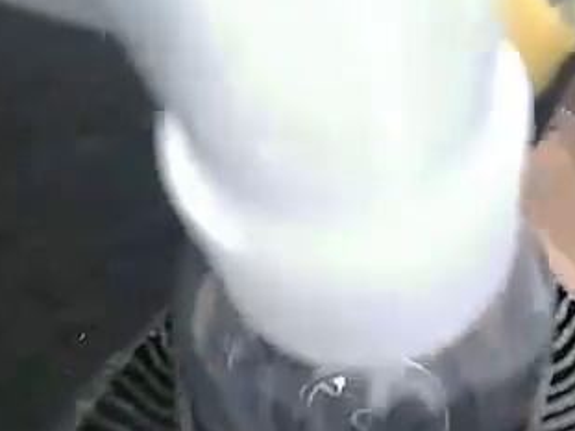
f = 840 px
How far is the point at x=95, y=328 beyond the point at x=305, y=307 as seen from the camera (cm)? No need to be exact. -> About 15 centimeters.
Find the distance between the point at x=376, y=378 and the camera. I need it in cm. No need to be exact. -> About 10 centimeters.
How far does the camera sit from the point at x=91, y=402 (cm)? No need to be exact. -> About 10 centimeters.
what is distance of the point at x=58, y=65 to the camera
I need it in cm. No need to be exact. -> About 29 centimeters.
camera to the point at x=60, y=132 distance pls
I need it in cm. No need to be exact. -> About 27 centimeters.
